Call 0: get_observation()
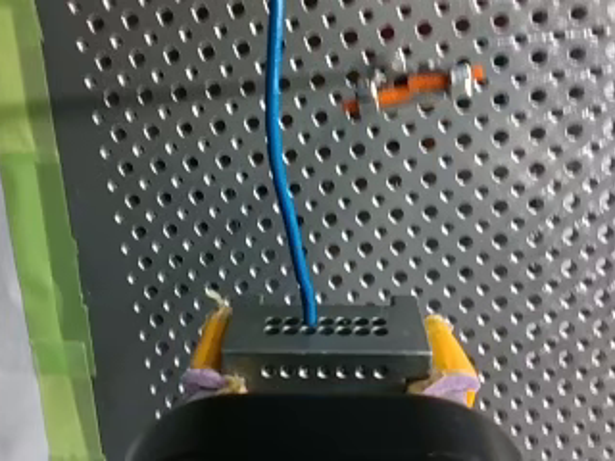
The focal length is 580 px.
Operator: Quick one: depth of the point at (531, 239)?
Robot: 13.7 in
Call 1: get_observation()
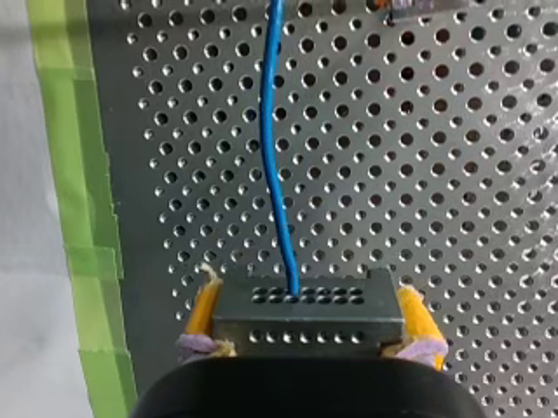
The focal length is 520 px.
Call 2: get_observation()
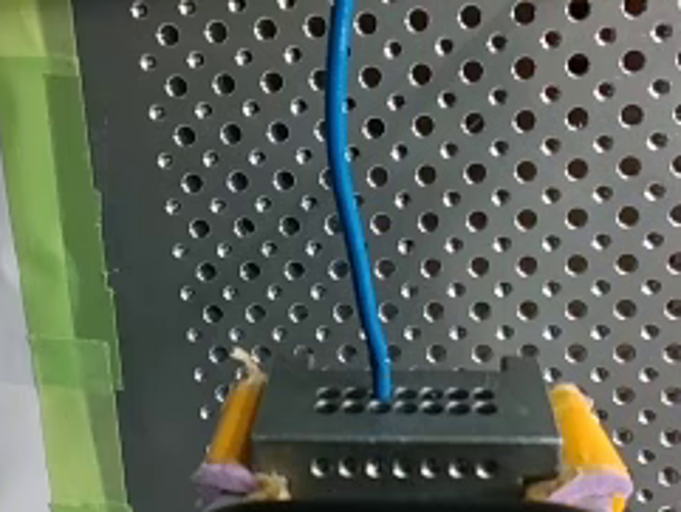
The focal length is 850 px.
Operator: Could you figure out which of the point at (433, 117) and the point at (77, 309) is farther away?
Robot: The point at (77, 309)
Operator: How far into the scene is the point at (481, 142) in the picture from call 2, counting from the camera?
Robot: 13.3 in
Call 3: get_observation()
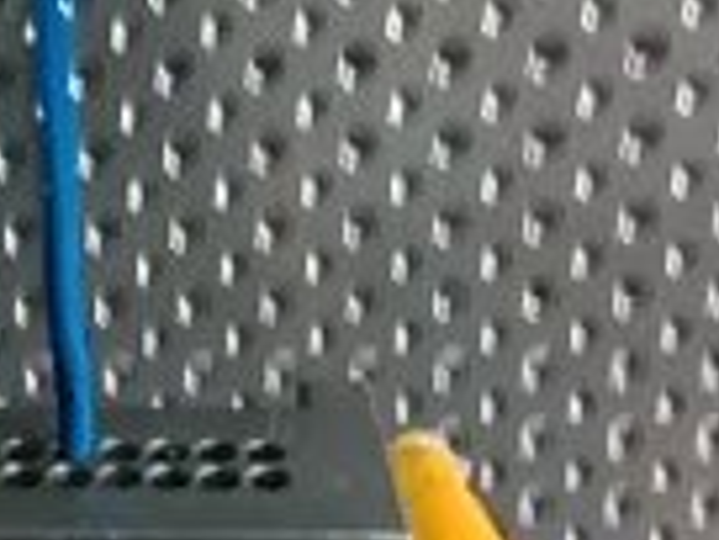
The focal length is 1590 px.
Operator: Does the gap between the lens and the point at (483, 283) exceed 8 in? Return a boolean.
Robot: True
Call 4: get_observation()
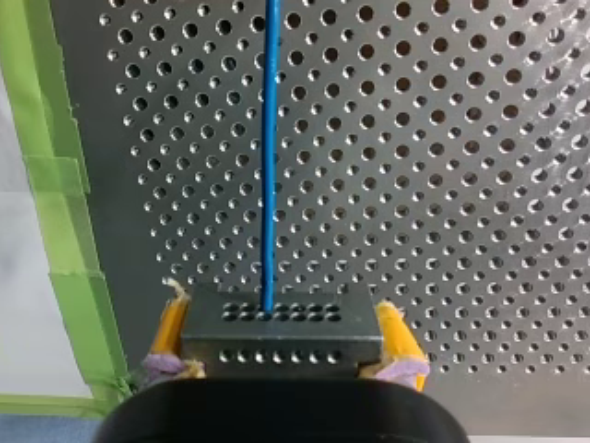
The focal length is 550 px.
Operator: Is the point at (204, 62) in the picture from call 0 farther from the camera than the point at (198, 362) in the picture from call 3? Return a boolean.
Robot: False
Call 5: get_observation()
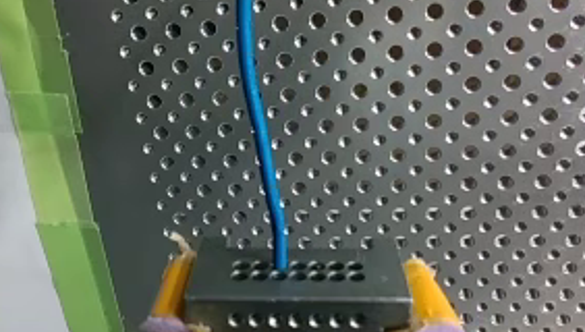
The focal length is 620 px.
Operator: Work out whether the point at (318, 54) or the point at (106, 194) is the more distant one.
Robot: The point at (106, 194)
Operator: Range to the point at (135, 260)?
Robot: 16.7 in
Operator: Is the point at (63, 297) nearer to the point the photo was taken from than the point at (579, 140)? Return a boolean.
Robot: False
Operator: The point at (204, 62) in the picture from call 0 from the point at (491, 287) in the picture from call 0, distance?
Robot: 8.5 in
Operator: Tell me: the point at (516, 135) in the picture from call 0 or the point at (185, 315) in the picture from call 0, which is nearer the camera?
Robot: The point at (516, 135) in the picture from call 0
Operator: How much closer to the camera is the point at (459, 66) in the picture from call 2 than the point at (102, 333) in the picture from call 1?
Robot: 3.7 in
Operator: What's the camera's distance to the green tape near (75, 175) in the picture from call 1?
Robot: 15.0 in
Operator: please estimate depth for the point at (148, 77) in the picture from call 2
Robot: 14.1 in
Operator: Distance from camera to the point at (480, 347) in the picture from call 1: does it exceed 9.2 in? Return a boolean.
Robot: True
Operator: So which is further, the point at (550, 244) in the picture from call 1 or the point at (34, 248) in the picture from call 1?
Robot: The point at (34, 248) in the picture from call 1
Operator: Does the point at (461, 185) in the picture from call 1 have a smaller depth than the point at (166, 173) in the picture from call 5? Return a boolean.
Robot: True
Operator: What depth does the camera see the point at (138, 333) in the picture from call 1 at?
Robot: 16.5 in
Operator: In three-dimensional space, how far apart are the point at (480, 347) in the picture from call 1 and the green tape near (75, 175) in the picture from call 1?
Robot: 12.5 in
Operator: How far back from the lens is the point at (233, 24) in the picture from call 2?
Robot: 13.5 in
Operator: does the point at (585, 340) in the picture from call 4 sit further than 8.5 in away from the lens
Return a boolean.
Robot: True
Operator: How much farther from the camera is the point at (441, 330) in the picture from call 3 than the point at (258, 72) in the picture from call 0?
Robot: 2.1 in
